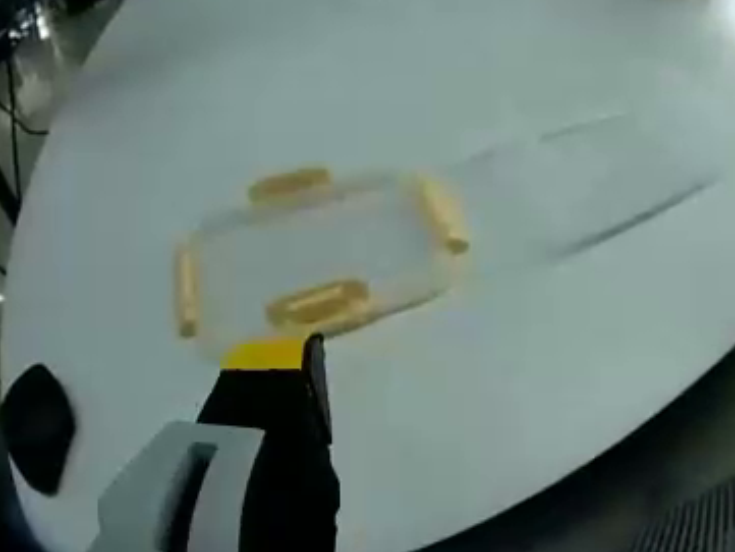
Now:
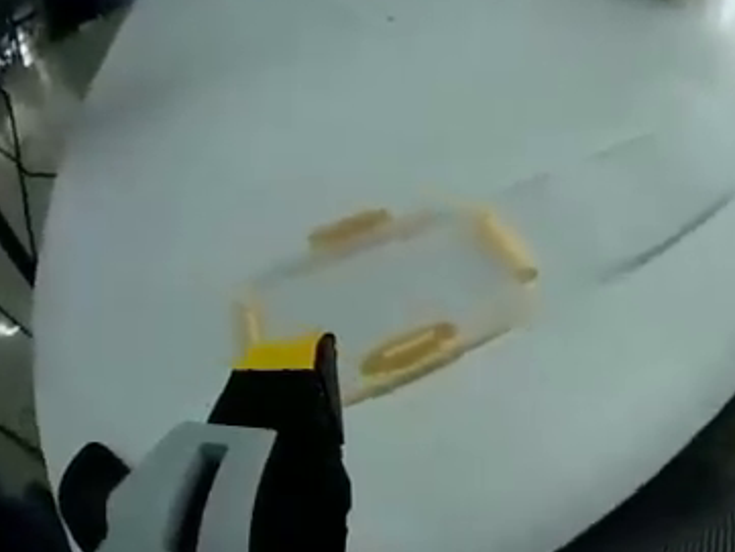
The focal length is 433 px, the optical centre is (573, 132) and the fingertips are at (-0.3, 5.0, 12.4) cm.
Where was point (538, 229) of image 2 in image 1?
[484, 201]
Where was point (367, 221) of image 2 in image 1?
[306, 179]
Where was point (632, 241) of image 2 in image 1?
[588, 220]
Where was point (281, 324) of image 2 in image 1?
[212, 272]
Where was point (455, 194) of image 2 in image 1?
[410, 162]
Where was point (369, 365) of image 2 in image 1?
[274, 316]
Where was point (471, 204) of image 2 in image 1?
[416, 172]
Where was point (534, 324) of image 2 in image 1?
[462, 296]
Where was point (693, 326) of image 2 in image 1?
[639, 317]
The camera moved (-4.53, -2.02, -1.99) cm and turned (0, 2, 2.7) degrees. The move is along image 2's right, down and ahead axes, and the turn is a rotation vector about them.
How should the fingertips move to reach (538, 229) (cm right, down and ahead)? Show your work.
Same point in image 1: (484, 201)
Lens distortion: small
Corrected for the turn = (484, 201) rotated by (0, -2, -2.7) degrees = (472, 206)
Parallax in x = 472 − 538 = -66 px
Pixels from centre = 472 − 573 = -101 px
Depth = (focal length × move right − pixels from centre × move ahead) ÷ parallax = (433 × (-4.53) − (-101) × (-1.99)) ÷ (-66) = (-1961.49 − 200.99) ÷ (-66) = -2162.48 ÷ (-66) = 32.8 cm
Right of the camera = (x − centre x) × depth ÷ focal length = (538 − 573) × 32.8 ÷ 433 = -2.7 cm
Down from the camera = (y − centre y) × depth ÷ focal length = (229 − 132) × 32.8 ÷ 433 = 7.3 cm
Offset = (right, down, depth) − fingertips = (-2.7, 7.3, 32.8) − (-0.3, 5.0, 12.4) = (-2.4, 2.3, 20.4) cm
If I closed now, would that point be between the fingertips? no
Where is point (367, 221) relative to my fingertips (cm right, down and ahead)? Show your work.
Same point in image 1: (306, 179)
Lens distortion: too large to triangulate
Depth ≈ 26.3 cm
Right of the camera ≈ -13.8 cm
Down from the camera ≈ 5.9 cm
Offset = (right, down, depth) − fingertips = (-13.8, 5.9, 26.3) − (-0.3, 5.0, 12.4) = (-13.5, 0.9, 13.9) cm
If I closed now, would that point be between the fingertips? no
